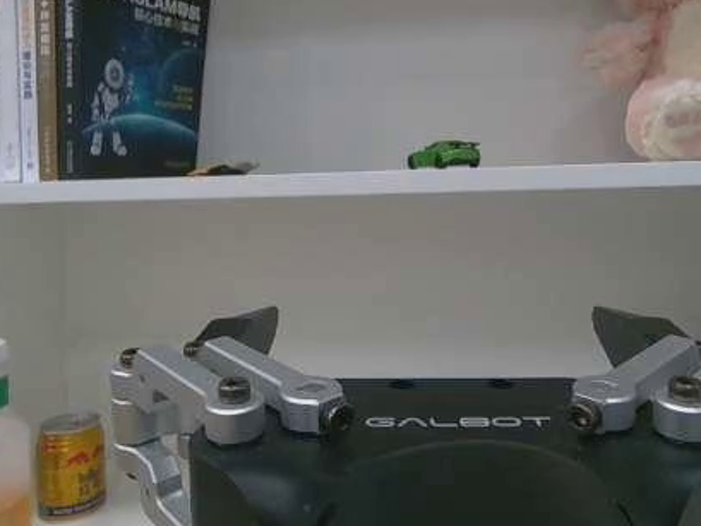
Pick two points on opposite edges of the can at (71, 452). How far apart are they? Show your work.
Physical size ≈ 9.5 cm
Opposite edges: (71, 415), (71, 514)
Size in the image = 514 − 415 = 99 px
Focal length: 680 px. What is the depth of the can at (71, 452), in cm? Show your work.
Depth = focal length × physical size / size in the image = 680 × 9.5 / 99 = 65.3 cm
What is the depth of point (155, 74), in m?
0.73
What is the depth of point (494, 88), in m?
0.75
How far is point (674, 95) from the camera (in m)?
0.51
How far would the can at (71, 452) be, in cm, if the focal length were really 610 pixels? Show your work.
Depth = focal length × physical size / size in the image = 610 × 9.5 / 99 = 58.5 cm
